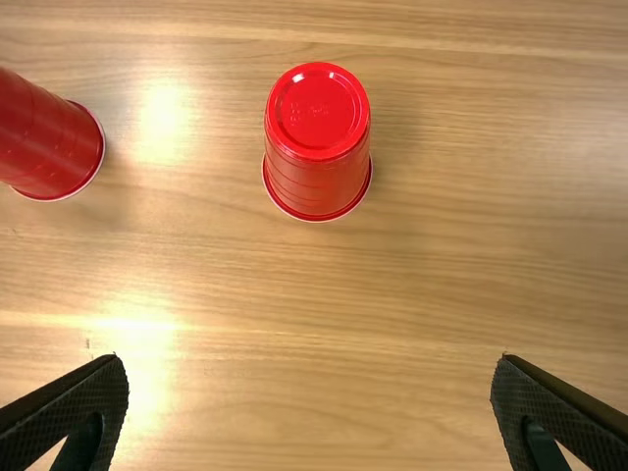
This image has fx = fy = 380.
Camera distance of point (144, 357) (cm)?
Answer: Its depth is about 32.0 cm.
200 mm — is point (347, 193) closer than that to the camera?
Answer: no
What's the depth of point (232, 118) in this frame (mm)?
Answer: About 346 mm from the camera.
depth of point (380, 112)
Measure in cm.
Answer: About 34.5 cm from the camera.
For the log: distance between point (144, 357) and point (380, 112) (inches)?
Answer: Roughly 11.7 in.
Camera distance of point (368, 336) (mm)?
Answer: I'd estimate 321 mm.
